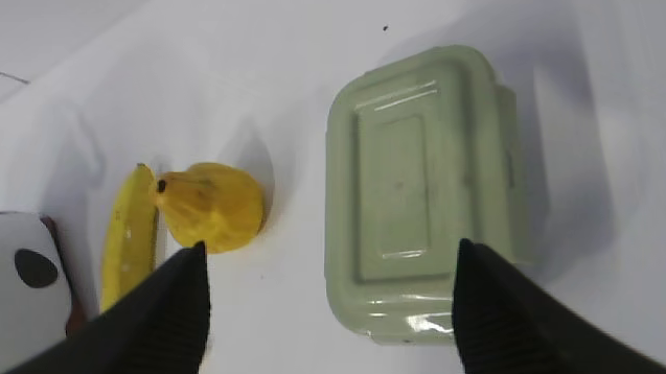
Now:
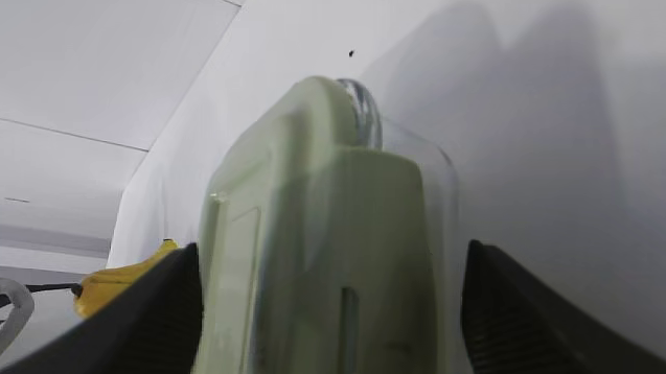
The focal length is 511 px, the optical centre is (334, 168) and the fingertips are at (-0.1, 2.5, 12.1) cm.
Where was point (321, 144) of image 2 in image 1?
[481, 81]
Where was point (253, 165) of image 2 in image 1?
[404, 91]
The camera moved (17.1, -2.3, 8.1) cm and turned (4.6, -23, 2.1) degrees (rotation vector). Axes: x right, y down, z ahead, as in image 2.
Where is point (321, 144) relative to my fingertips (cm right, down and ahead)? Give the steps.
In image 1: (481, 81)
Lens distortion: small
Corrected for the turn = (481, 81) rotated by (-4.6, 23, -2.1) degrees = (741, 97)
Parallax in x = 741 - 321 = 420 px
Pixels from centre = 741 - 334 = 407 px
Depth = (focal length · move right - pixels from centre · move ahead) / parallax = (511 · 17.1 - 407 · 8.1) / 420 = (8738.1 - 3296.7) / 420 = 5441.4 / 420 = 13.0 cm
Right of the camera = (x - centre x) · depth / focal length = (321 - 334) · 13.0 / 511 = -0.3 cm
Down from the camera = (y - centre y) · depth / focal length = (144 - 168) · 13.0 / 511 = -0.6 cm
From the fingertips = (right, down, depth) - fingertips = (-0.3, -0.6, 13.0) - (-0.1, 2.5, 12.1) = (-0.2, -3.1, 0.9) cm
Would closing now pinch that exact spot? no
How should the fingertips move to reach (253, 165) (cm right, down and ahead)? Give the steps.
In image 1: (404, 91)
Lens distortion: small
Corrected for the turn = (404, 91) rotated by (-4.6, 23, -2.1) degrees = (634, 118)
Parallax in x = 634 - 253 = 381 px
Pixels from centre = 634 - 334 = 300 px
Depth = (focal length · move right - pixels from centre · move ahead) / parallax = (511 · 17.1 - 300 · 8.1) / 381 = (8738.1 - 2430) / 381 = 6308.1 / 381 = 16.6 cm
Right of the camera = (x - centre x) · depth / focal length = (253 - 334) · 16.6 / 511 = -2.6 cm
Down from the camera = (y - centre y) · depth / focal length = (165 - 168) · 16.6 / 511 = -0.1 cm
From the fingertips = (right, down, depth) - fingertips = (-2.6, -0.1, 16.6) - (-0.1, 2.5, 12.1) = (-2.5, -2.6, 4.5) cm
Would closing now pinch that exact spot? no
